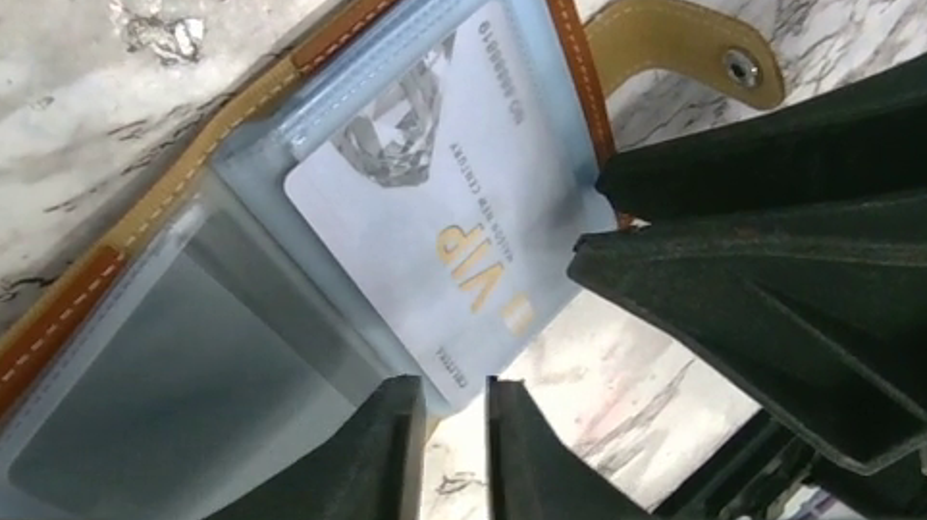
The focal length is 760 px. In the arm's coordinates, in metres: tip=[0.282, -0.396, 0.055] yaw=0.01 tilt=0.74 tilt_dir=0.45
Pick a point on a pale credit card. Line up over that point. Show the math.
Pale credit card: at (446, 195)
Where the gripper would land: (388, 341)
Error right in the picture ~ 0.016 m
Error up in the picture ~ 0.030 m
Picture right, in the arm's axes = (cos(yaw), sin(yaw)) = (cos(0.01), sin(0.01)) = (1.000, 0.010)
Picture up, in the arm's axes = (-sin(yaw), cos(yaw)) = (-0.010, 1.000)
Move = error right * picture right + error up * picture up = 0.016 * (1.000, 0.010) + 0.030 * (-0.010, 1.000) = (0.016, 0.030) m
New position = tip + move = (0.282, -0.396) + (0.016, 0.030) = (0.298, -0.366) m
Length of the move = sqrt(0.016**2 + 0.030**2) = 0.034 m
Lined up before moving (within 0.02 m)? 0.034 >= 0.02, so no
